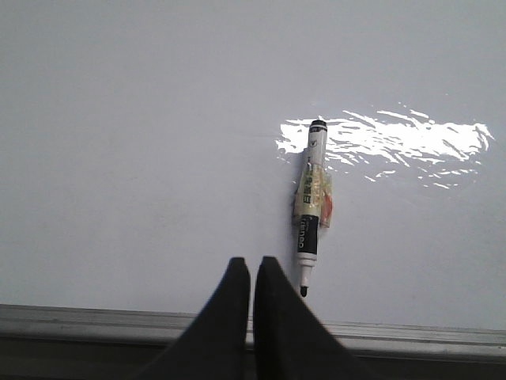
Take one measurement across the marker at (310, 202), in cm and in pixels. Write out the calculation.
Actual size ≈ 13.6 cm
Edges: (304, 296), (316, 120)
Apparent size = sqrt((316 - 304)^2 + (296 - 120)^2) = 176 px
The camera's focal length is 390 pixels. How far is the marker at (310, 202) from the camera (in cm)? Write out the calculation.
Distance from the camera = focal length * actual size / apparent size = 390 * 13.6 / 176 = 30.1 cm
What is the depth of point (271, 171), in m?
0.327
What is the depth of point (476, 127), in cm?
34.9
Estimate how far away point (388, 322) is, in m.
0.284
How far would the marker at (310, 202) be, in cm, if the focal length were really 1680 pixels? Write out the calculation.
Distance from the camera = focal length * actual size / apparent size = 1680 * 13.6 / 176 = 129.8 cm
